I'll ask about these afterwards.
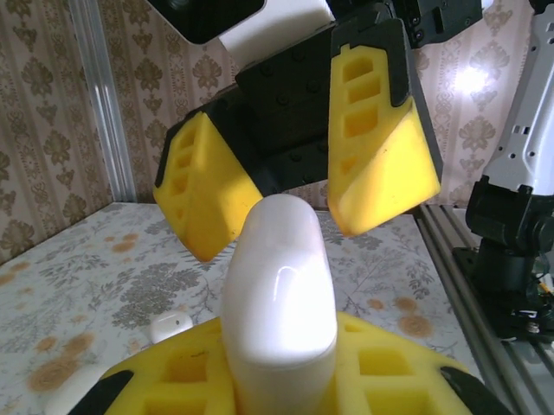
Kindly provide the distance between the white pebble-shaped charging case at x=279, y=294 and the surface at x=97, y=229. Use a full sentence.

Measured point to point, the white pebble-shaped charging case at x=279, y=294 and the surface at x=97, y=229 are 73.3cm apart.

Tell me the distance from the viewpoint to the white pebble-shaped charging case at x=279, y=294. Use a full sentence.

The z-distance from the camera to the white pebble-shaped charging case at x=279, y=294 is 5.7cm.

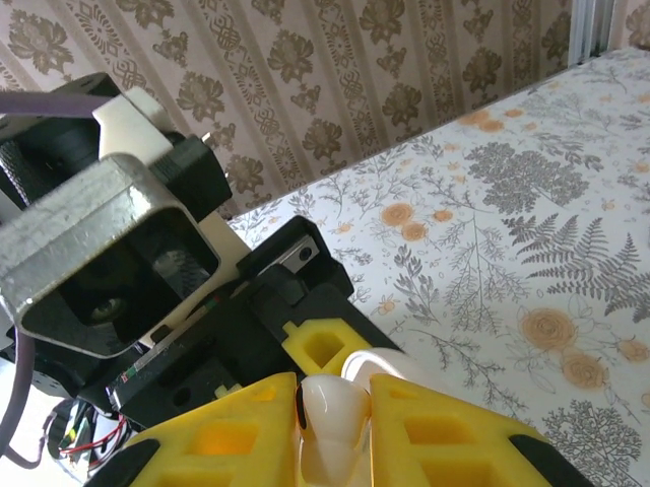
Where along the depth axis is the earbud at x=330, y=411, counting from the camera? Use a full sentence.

From where the picture was taken, the earbud at x=330, y=411 is about 8.0cm away.

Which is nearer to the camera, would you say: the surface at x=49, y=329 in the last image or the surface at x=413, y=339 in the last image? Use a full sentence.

Between the surface at x=413, y=339 in the last image and the surface at x=49, y=329 in the last image, the nearer to the camera turns out to be the surface at x=49, y=329 in the last image.

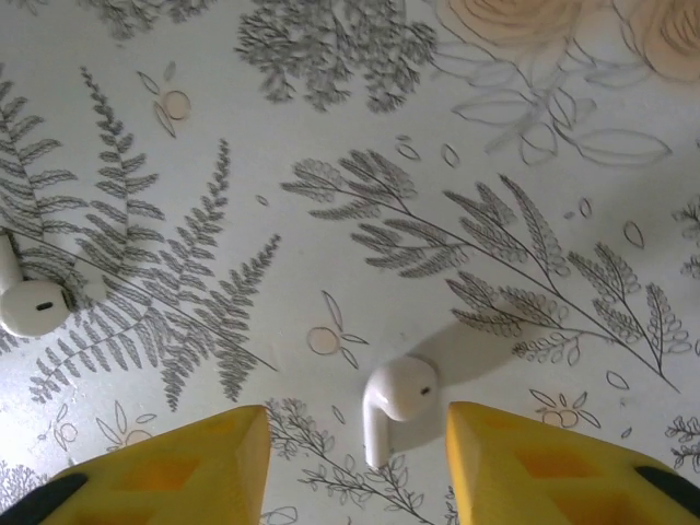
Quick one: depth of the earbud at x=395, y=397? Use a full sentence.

In camera coordinates, the earbud at x=395, y=397 has a depth of 10.9cm.

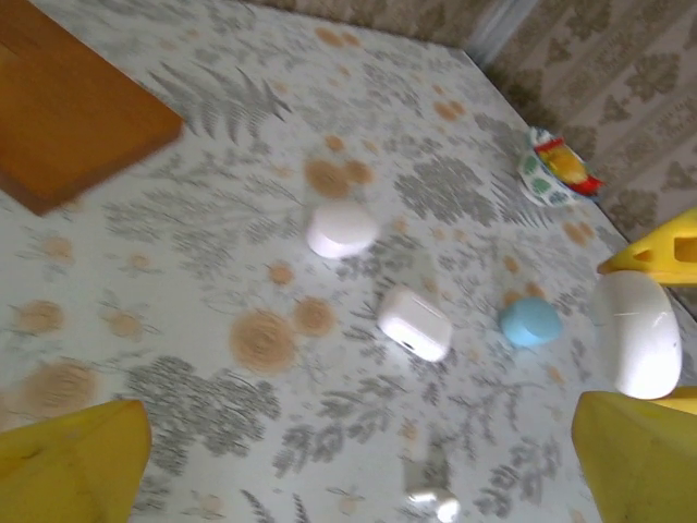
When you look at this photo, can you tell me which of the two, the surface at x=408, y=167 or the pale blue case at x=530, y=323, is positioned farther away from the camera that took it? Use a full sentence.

Seen from the camera, of the surface at x=408, y=167 and the pale blue case at x=530, y=323 the further one is the surface at x=408, y=167.

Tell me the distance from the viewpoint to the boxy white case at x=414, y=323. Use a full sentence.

The estimated depth of the boxy white case at x=414, y=323 from the camera is 30.3cm.

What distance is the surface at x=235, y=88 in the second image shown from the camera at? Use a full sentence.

Looking through the camera, the surface at x=235, y=88 in the second image shown is about 57.1cm away.

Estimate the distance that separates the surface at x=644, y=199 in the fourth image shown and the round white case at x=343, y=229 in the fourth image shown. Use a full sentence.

The segment joining the surface at x=644, y=199 in the fourth image shown and the round white case at x=343, y=229 in the fourth image shown has a length of 57.7cm.

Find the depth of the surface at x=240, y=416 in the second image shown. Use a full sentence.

The z-distance from the camera to the surface at x=240, y=416 in the second image shown is 7.1cm.

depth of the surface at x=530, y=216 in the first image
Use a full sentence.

In camera coordinates, the surface at x=530, y=216 in the first image has a depth of 37.7cm.

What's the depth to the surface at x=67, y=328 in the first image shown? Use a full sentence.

From where the picture was taken, the surface at x=67, y=328 in the first image shown is about 41.4cm away.

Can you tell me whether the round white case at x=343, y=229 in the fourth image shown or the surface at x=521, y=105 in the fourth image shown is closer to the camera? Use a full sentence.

Depth-wise, of the round white case at x=343, y=229 in the fourth image shown and the surface at x=521, y=105 in the fourth image shown, the nearer is the round white case at x=343, y=229 in the fourth image shown.

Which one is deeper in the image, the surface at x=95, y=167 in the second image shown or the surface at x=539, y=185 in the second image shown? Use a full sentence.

For the surface at x=539, y=185 in the second image shown versus the surface at x=95, y=167 in the second image shown, the deeper object is the surface at x=539, y=185 in the second image shown.

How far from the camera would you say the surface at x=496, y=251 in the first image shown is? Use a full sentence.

The camera is separated from the surface at x=496, y=251 in the first image shown by 42.5cm.

